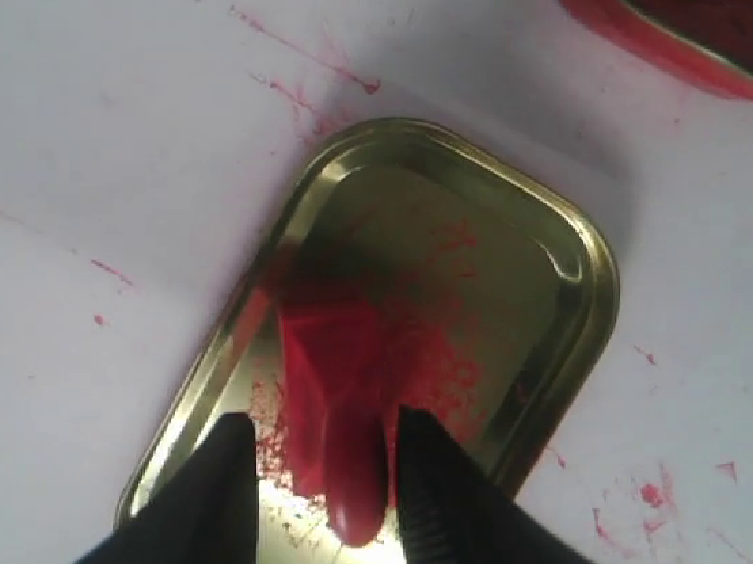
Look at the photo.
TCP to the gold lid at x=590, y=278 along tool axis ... 2.1 inches
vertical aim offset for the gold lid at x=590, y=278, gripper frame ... 0.6 inches up
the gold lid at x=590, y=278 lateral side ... right
